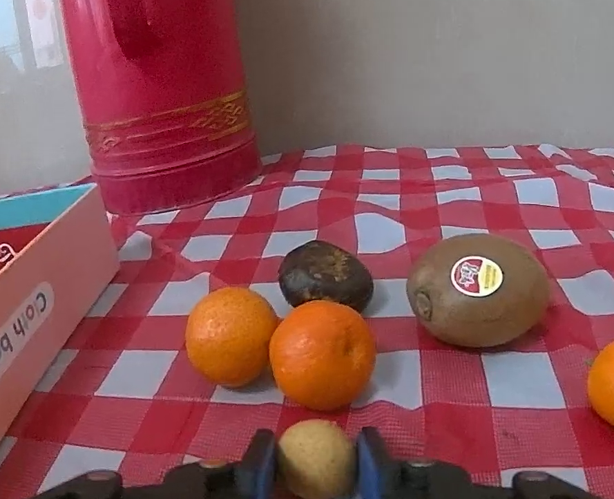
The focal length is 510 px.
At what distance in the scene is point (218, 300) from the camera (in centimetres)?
19.3

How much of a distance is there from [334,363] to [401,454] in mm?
38

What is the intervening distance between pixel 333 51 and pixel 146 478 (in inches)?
16.42

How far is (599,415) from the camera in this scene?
6.01 inches

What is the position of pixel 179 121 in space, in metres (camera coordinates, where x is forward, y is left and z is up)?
(0.373, 0.095, 0.098)

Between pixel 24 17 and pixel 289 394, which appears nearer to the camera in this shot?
pixel 289 394

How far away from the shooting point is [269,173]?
17.52 inches

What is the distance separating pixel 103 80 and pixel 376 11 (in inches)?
9.95

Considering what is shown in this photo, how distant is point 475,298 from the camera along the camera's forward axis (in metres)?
0.183

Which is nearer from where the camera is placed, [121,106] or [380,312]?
[380,312]

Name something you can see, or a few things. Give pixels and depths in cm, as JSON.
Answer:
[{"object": "small tan fruit", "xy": [316, 465], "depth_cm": 12.2}]

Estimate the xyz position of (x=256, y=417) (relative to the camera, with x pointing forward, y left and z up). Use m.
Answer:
(0.183, 0.019, -0.062)

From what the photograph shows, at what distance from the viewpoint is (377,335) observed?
8.62 inches

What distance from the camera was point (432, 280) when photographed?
0.196 m

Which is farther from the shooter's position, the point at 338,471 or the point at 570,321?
the point at 570,321

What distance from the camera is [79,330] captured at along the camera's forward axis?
253 millimetres

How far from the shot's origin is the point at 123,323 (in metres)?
0.253

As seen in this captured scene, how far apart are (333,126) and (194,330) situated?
35.3 centimetres
